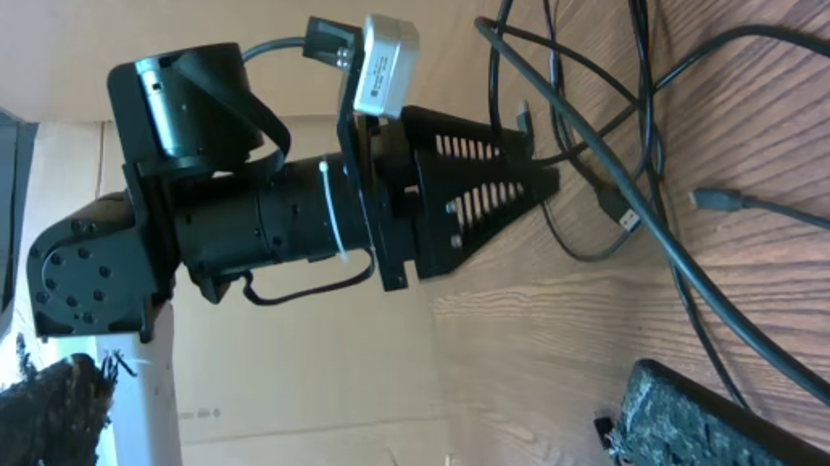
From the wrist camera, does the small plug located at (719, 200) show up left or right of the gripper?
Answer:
Right.
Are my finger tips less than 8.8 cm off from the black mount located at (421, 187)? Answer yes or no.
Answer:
No.
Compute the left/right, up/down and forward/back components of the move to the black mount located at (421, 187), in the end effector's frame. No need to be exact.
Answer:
Right by 0.02 m, down by 0.04 m, forward by 0.17 m.
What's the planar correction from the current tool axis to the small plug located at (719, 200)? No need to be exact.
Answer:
Right by 0.19 m, down by 0.05 m.
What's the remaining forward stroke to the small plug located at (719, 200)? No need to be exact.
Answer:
~0.18 m.
